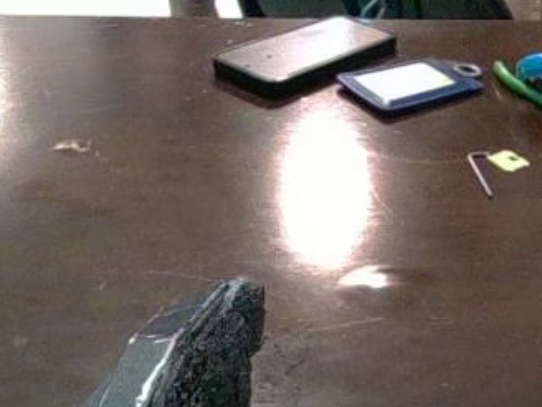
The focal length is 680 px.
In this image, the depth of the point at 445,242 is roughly thirty-seven centimetres.
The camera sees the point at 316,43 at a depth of sixty-one centimetres.
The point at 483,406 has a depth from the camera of twenty-seven centimetres.
